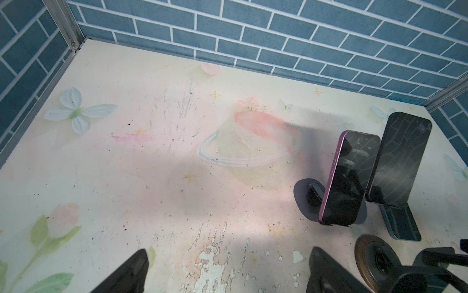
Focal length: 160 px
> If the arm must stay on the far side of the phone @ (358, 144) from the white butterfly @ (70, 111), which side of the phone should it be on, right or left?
right
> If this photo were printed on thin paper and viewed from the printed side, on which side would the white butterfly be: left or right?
left
